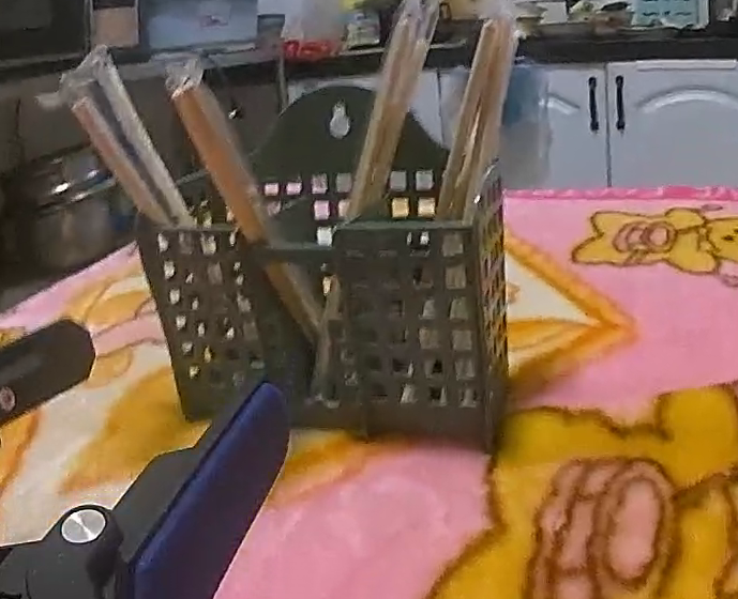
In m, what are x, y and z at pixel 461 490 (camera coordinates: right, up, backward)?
(0.035, -0.081, -0.268)

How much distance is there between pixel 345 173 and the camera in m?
0.346

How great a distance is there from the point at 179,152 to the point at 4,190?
0.805 m

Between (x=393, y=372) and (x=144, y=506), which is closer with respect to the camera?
(x=144, y=506)

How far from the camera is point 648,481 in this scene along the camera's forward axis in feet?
0.811

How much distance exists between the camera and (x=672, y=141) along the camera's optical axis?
1356mm

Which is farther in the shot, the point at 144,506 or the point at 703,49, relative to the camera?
the point at 703,49

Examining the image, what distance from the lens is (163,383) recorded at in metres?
0.395

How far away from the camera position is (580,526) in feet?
0.767

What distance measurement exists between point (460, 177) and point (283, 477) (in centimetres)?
16.3

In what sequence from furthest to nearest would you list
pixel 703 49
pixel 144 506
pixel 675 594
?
1. pixel 703 49
2. pixel 675 594
3. pixel 144 506

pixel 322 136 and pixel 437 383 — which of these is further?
pixel 322 136

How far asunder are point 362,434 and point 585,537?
0.123 meters

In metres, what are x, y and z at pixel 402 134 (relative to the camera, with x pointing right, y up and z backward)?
(0.016, 0.084, -0.328)

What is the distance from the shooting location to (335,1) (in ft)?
6.719

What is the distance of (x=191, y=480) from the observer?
0.302 ft

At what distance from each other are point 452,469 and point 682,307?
8.36 inches

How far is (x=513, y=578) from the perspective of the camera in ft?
0.710

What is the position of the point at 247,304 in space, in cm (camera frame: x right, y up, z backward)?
(-5.9, -0.3, -31.5)

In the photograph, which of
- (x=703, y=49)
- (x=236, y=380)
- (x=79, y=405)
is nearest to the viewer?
(x=236, y=380)

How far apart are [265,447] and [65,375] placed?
8.6 cm

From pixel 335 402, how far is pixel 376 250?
0.277 feet

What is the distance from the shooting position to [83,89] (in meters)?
0.271
